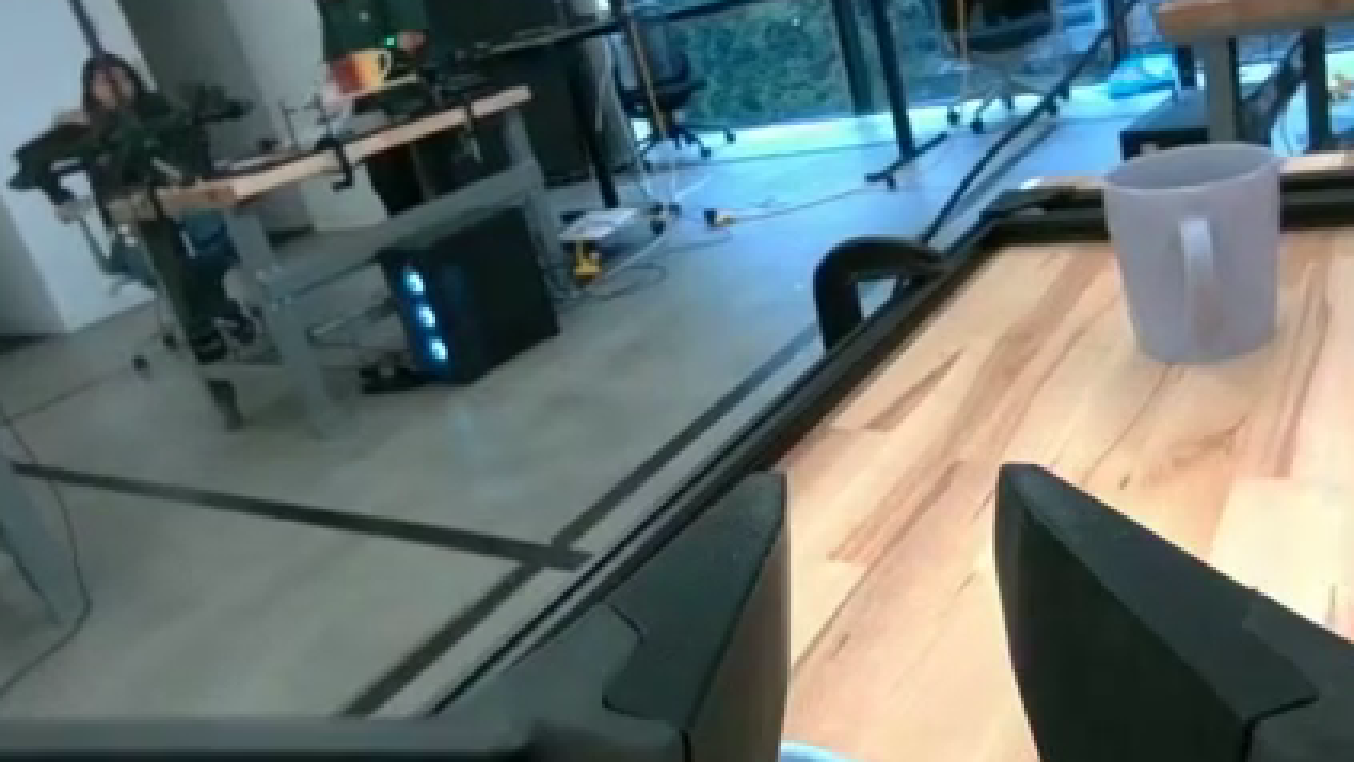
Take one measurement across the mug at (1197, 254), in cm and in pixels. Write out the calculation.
Real size ≈ 8.2 cm
Edges: (1118, 254), (1278, 254)
Size in pixels = 1278 - 1118 = 160 px
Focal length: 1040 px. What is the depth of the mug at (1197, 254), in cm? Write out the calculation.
Distance = focal length · real size / size in pixels = 1040 · 8.2 / 160 = 53.3 cm
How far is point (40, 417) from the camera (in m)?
4.372
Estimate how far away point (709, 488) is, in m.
0.521
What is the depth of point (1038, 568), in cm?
9.1
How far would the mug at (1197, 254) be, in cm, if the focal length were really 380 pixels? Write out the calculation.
Distance = focal length · real size / size in pixels = 380 · 8.2 / 160 = 19.5 cm
